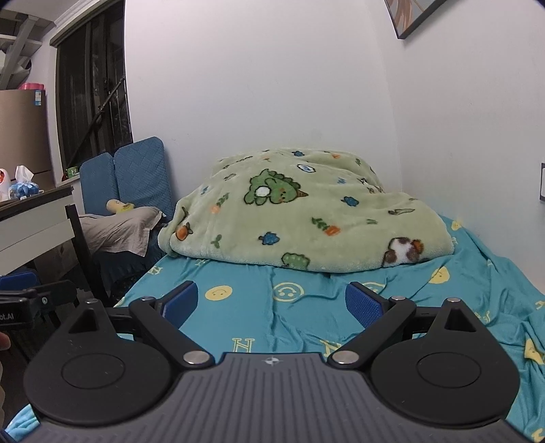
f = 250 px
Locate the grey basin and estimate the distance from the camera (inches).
No grey basin visible.
